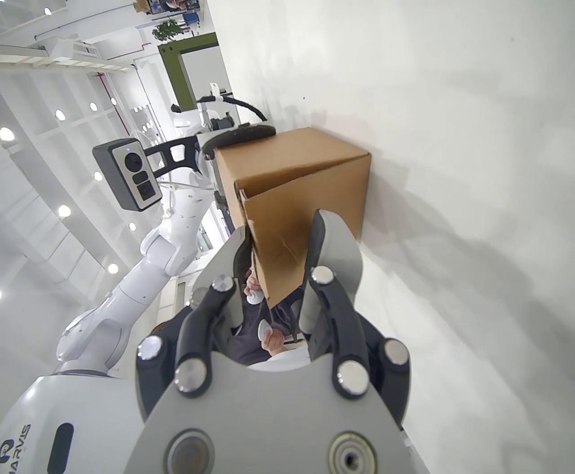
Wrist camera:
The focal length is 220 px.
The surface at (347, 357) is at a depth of 61 mm.
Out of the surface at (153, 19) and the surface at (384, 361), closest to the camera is the surface at (384, 361).
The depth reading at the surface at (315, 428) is 47 mm.
